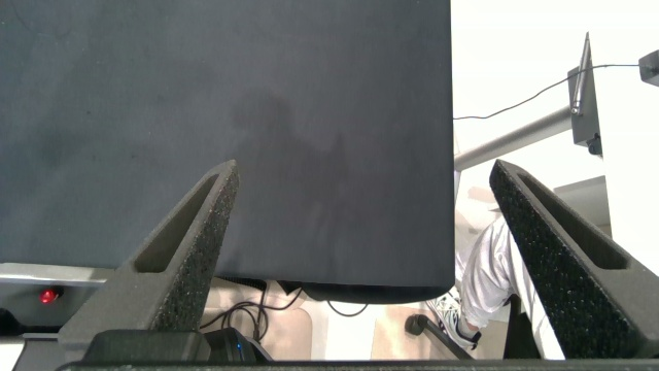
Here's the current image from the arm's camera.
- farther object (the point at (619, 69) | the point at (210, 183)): the point at (619, 69)
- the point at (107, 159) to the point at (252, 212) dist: 5.8 in
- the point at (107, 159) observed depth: 12.6 in
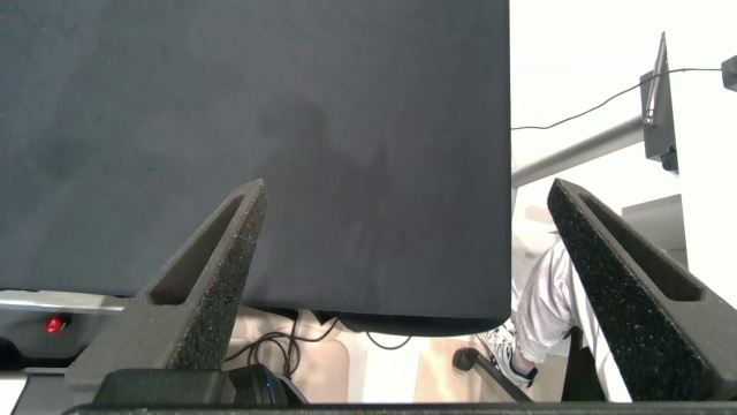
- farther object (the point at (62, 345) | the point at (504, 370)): the point at (504, 370)
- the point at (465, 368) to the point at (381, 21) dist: 41.5 in
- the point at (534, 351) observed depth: 40.9 in
